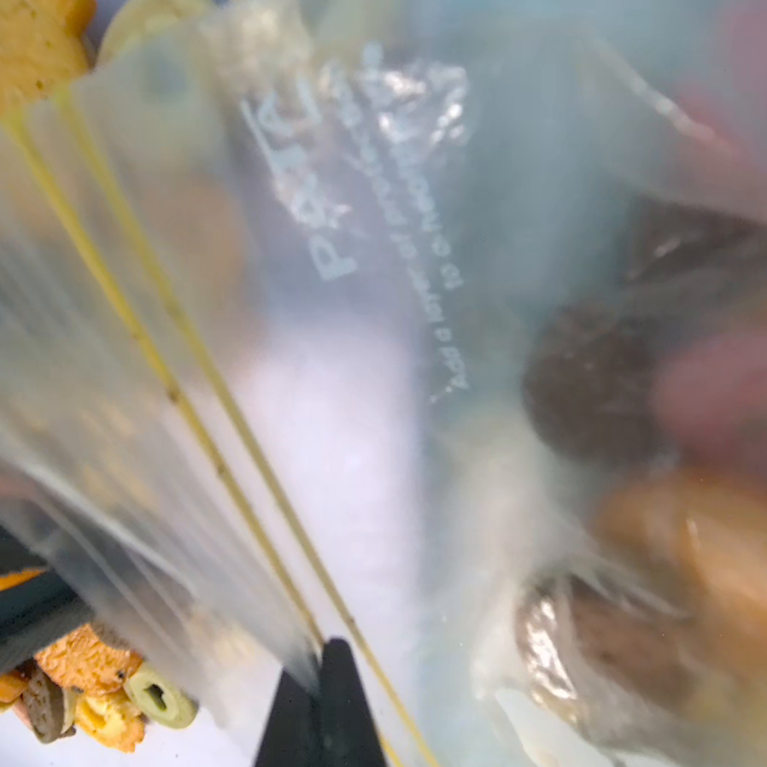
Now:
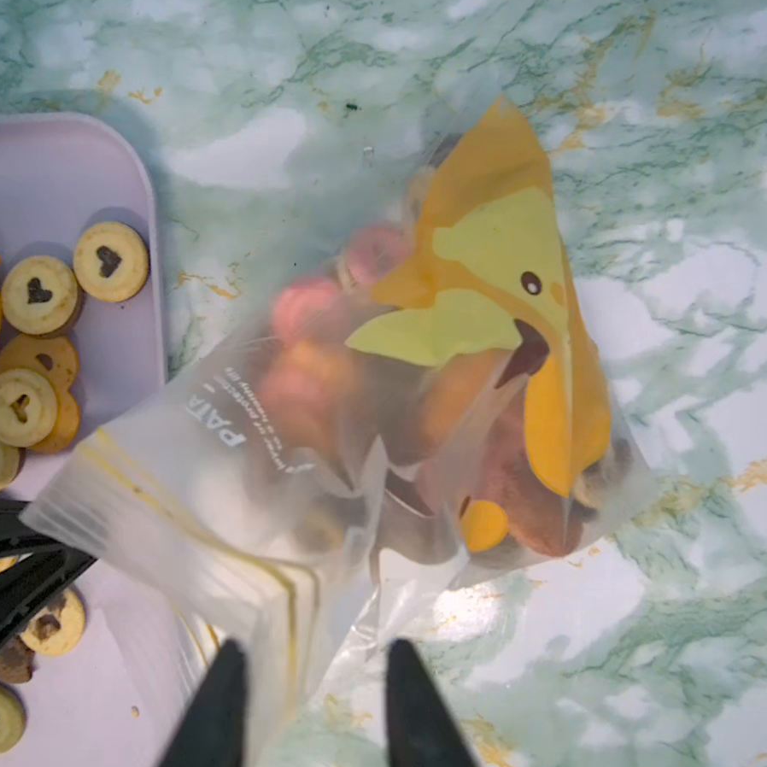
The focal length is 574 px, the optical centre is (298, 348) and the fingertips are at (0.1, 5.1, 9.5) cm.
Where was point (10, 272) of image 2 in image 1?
[110, 29]
